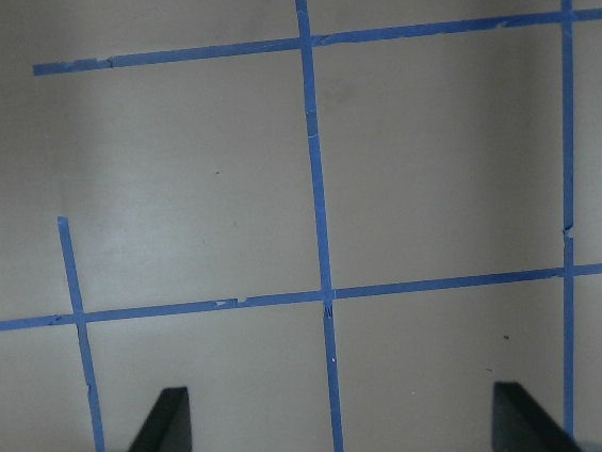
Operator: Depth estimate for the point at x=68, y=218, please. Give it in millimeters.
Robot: 474
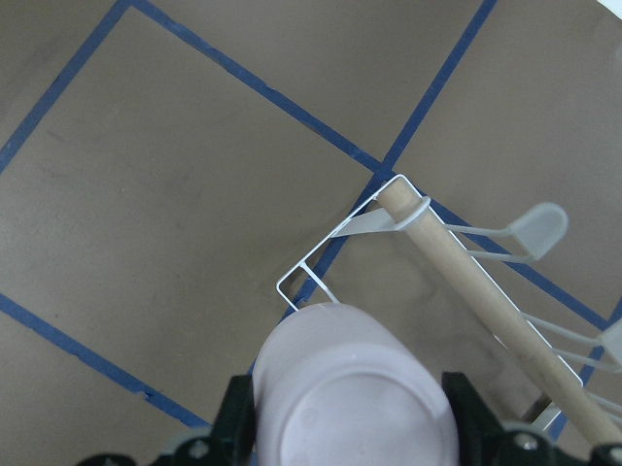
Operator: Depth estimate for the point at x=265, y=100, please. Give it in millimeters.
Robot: 351
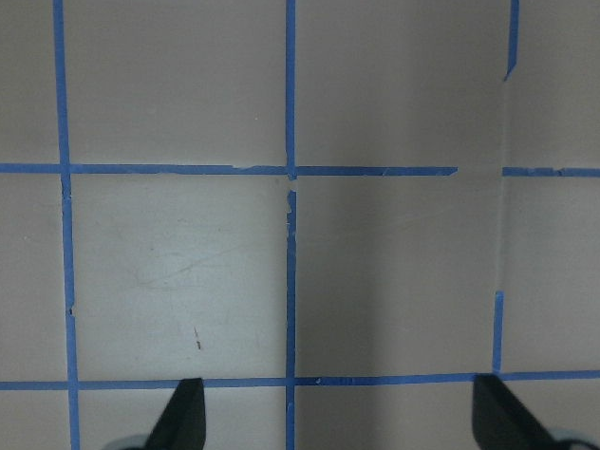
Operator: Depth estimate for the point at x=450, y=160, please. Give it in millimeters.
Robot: 490
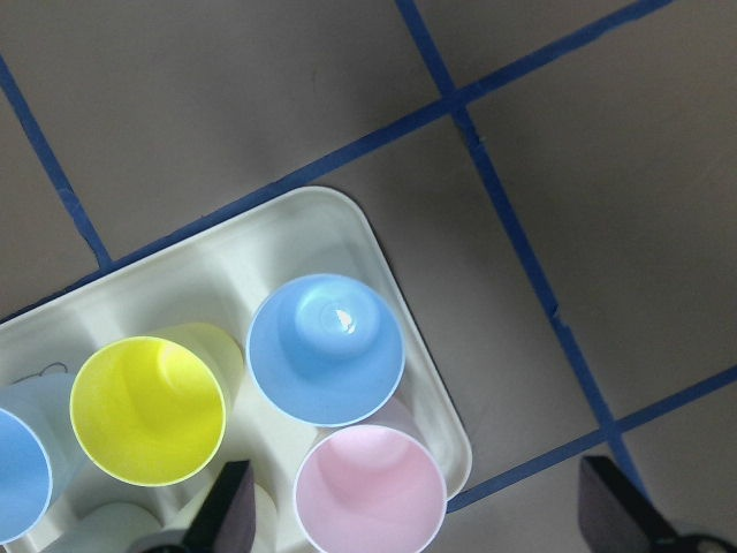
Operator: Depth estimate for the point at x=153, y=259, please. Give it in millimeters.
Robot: 291
